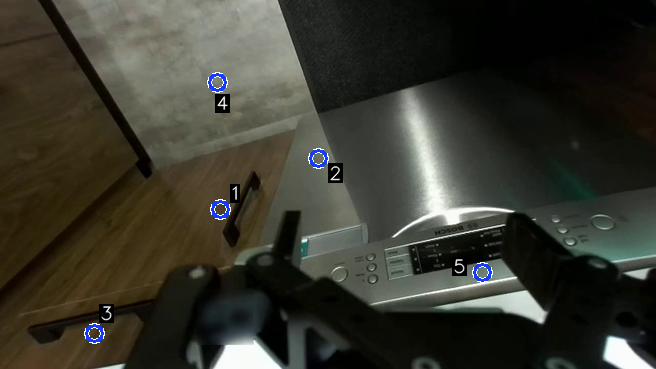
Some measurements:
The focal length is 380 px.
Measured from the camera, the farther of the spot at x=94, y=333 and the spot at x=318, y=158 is the spot at x=318, y=158.
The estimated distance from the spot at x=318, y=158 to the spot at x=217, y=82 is 50.7 cm.
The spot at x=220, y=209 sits 79.0 cm from the camera.
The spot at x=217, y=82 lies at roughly 112.0 cm from the camera.
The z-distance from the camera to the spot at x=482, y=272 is 40.6 cm.
